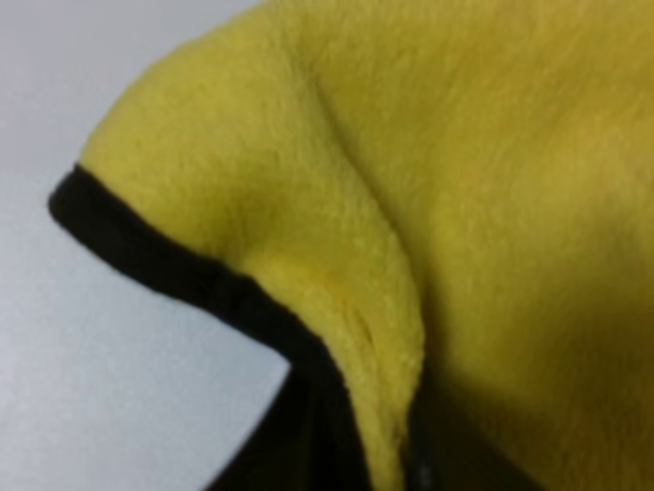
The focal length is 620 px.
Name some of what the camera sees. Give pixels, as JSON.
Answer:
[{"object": "towel", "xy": [491, 205]}]

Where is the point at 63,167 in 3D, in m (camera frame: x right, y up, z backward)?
(-0.054, 0.015, -0.130)

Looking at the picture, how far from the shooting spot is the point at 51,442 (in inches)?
4.83

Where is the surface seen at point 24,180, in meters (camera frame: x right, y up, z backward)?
(-0.061, 0.012, -0.128)

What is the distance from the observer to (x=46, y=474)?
0.123m

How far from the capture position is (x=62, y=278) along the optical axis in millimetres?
124

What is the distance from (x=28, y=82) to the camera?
5.11 inches

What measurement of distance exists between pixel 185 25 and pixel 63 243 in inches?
2.09

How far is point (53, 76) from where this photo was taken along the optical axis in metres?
0.131

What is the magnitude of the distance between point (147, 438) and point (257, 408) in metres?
0.022

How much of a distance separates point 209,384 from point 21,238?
47mm

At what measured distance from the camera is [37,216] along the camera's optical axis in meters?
0.127

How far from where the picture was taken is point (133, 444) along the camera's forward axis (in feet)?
0.402

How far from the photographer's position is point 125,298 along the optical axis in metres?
0.126
